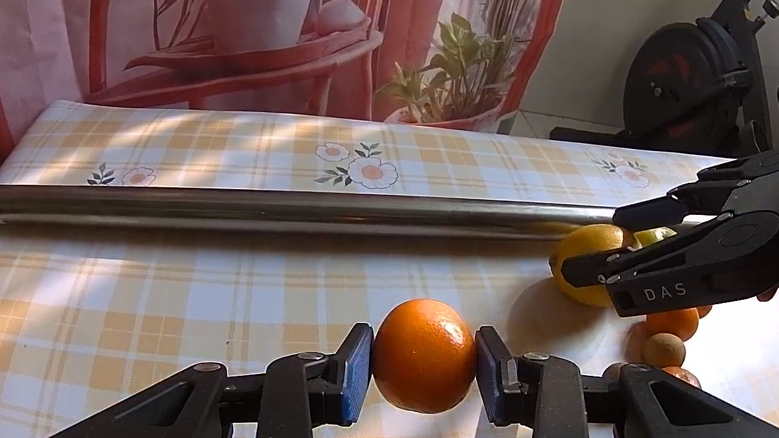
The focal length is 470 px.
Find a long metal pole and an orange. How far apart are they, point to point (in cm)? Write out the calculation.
Long metal pole: pixel (183, 208), depth ≈ 26.3 cm
Orange: pixel (424, 347), depth ≈ 13.6 cm
Difference across the image ≈ 15.3 cm
Depth difference = 26.3 - 13.6 = 12.7 cm
Distance = √(difference across the image² + depth difference²) = √(15.3² + 12.7²) = 19.9 cm
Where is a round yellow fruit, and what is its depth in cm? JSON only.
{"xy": [588, 239], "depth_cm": 28.0}
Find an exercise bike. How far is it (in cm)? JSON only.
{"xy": [693, 78], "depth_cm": 110.3}
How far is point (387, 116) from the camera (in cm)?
80.6
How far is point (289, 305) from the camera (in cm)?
25.8
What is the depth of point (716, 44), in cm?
101.5
